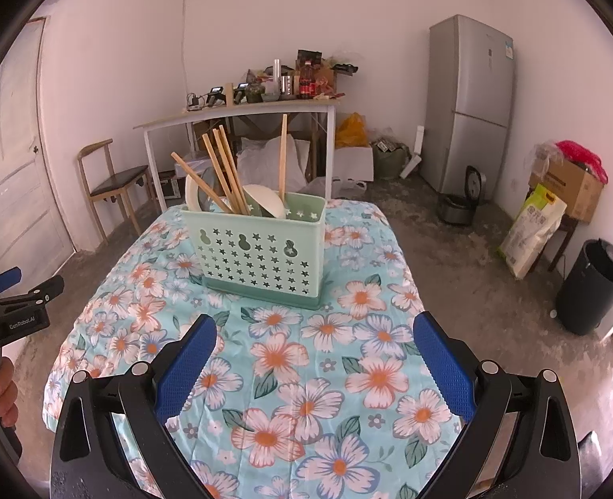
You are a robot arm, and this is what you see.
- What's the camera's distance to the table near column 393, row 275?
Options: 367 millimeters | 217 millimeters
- 367 millimeters
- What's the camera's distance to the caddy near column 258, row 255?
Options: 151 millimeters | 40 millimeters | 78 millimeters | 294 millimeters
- 294 millimeters
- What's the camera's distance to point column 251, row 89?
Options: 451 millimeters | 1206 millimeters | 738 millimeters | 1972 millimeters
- 1206 millimeters
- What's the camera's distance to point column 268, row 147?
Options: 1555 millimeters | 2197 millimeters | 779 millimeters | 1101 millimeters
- 1555 millimeters
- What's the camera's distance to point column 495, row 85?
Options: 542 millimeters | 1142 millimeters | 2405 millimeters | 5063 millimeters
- 1142 millimeters
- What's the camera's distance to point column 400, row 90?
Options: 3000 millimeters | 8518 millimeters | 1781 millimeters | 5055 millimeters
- 1781 millimeters
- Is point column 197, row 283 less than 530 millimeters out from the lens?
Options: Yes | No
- Yes
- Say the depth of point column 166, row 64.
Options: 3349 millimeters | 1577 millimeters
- 1577 millimeters
